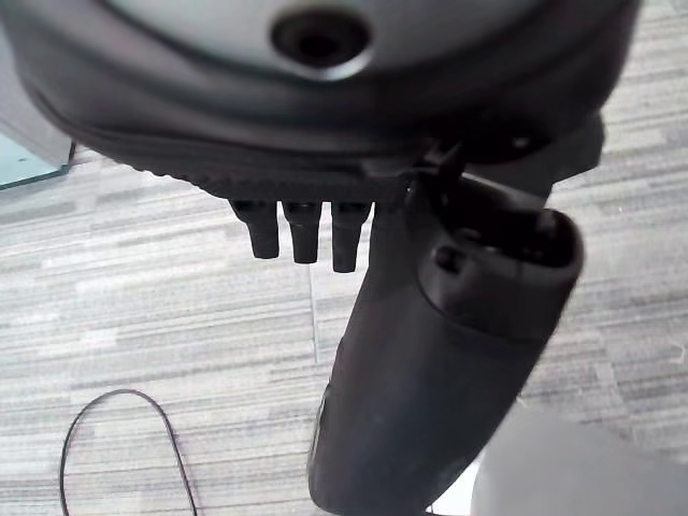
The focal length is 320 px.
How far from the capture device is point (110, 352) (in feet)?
2.194

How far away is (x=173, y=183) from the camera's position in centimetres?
78.9

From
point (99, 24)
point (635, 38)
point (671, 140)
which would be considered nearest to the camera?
point (99, 24)

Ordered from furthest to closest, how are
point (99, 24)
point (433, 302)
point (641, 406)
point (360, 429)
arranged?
point (641, 406), point (360, 429), point (433, 302), point (99, 24)

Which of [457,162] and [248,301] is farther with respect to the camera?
[248,301]

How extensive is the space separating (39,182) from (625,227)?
4.450 feet

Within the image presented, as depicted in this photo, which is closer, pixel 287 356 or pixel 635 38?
pixel 287 356

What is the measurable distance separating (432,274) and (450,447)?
0.161 ft

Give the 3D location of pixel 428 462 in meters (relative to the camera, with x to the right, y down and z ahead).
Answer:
(0.022, 0.050, 0.085)

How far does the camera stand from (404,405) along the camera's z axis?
2.99 inches

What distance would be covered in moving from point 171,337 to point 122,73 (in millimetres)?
719

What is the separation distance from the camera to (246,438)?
58.1 cm

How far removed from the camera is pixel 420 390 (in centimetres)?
7.2

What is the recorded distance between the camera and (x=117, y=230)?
2.509 ft

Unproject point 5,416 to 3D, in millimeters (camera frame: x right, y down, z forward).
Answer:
(-693, 300, 650)

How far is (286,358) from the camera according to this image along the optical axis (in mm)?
619

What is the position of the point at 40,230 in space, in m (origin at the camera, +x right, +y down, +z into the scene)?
(-0.749, -0.098, 0.795)

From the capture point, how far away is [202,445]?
0.586 meters

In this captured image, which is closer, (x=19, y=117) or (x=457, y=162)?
(x=457, y=162)

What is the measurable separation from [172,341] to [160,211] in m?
0.316

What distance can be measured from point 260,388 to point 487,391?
0.601 m

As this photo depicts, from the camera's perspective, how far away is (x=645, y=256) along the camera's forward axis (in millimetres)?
580

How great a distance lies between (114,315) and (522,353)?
0.826 m
